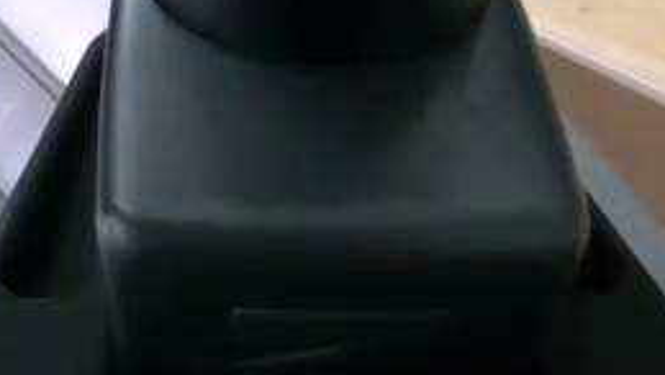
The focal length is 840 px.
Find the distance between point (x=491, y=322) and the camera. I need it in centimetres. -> 6.9 centimetres
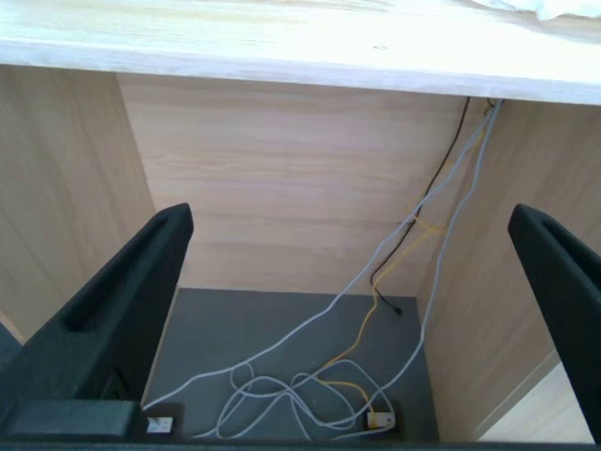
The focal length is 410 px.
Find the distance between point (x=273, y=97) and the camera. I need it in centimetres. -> 85.9 centimetres
